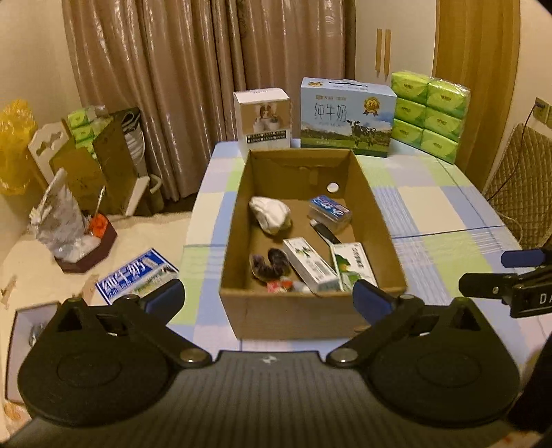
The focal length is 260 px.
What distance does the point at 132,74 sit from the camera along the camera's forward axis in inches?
48.27

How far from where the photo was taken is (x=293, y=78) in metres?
1.37

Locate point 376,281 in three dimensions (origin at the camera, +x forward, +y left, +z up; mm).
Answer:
(353, -159, -93)

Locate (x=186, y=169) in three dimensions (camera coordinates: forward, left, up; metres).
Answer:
(1.736, 0.586, 0.358)

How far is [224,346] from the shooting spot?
33.9 cm

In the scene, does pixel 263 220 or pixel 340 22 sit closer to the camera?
pixel 263 220

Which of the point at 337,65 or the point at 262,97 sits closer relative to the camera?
the point at 262,97

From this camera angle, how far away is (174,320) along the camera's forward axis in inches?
14.64

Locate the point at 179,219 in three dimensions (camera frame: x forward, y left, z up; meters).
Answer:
(0.966, 0.350, 0.001)

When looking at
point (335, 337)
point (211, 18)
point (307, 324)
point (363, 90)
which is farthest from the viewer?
point (211, 18)

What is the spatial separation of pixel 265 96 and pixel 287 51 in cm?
90.2

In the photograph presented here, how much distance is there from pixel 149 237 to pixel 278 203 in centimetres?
64.5

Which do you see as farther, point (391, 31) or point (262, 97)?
point (391, 31)

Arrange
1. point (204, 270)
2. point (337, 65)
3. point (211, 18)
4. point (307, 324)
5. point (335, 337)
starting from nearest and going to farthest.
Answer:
1. point (307, 324)
2. point (335, 337)
3. point (204, 270)
4. point (211, 18)
5. point (337, 65)

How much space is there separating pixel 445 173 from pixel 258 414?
2.758ft

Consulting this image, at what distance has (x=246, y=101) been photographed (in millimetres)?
597

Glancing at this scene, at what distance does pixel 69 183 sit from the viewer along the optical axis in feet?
2.86

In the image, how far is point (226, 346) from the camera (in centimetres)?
33.9

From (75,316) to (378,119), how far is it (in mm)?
759

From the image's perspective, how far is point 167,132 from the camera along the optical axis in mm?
1540

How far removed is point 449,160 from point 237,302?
0.80m

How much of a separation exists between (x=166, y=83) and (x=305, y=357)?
1670mm

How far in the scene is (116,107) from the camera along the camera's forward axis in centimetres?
142.1
